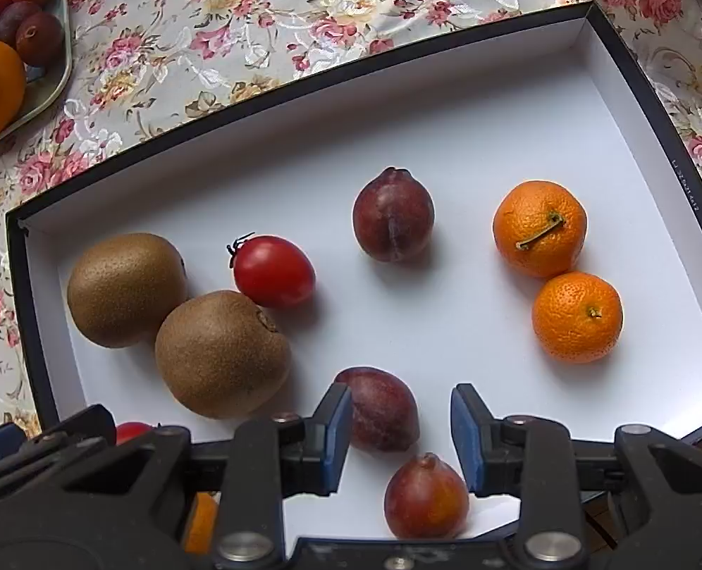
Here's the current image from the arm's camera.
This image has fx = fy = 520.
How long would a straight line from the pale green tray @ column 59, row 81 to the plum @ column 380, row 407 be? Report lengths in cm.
28.2
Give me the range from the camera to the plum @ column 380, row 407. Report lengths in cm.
20.4
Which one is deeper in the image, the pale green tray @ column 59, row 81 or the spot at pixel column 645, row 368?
pale green tray @ column 59, row 81
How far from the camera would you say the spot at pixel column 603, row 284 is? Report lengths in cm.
20.4
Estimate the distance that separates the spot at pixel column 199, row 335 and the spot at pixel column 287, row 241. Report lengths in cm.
5.6
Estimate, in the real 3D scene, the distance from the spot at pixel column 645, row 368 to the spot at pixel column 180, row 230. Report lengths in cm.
23.6
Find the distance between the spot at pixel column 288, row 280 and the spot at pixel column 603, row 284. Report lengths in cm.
13.3
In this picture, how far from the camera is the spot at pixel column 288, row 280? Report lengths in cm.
21.8
